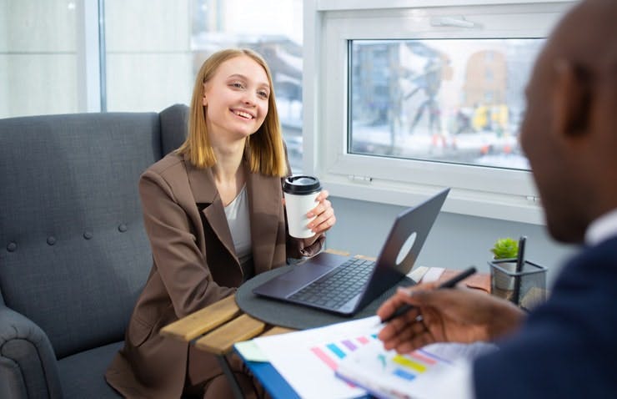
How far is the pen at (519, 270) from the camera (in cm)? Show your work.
Opposite edges: (523, 236), (514, 303)
Actual size parallel to the image plane ~ 13.1 cm
Size in pixels = sqrt((523 - 514)**2 + (303 - 236)**2) = 68 px
Focal length ~ 710 px
Distance from the camera = focal length * actual size / size in pixels = 710 * 13.1 / 68 = 136.8 cm
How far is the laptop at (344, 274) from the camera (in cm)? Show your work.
Opposite edges: (253, 292), (449, 191)
Actual size parallel to the image plane ~ 43.0 cm
Size in pixels = sqrt((449 - 253)**2 + (292 - 191)**2) = 220 px
Distance from the camera = focal length * actual size / size in pixels = 710 * 43.0 / 220 = 138.8 cm
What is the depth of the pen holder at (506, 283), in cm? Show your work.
Opposite edges: (490, 284), (546, 284)
Actual size parallel to the image plane ~ 11.0 cm
Size in pixels = 546 - 490 = 56 px
Distance from the camera = focal length * actual size / size in pixels = 710 * 11.0 / 56 = 139.5 cm
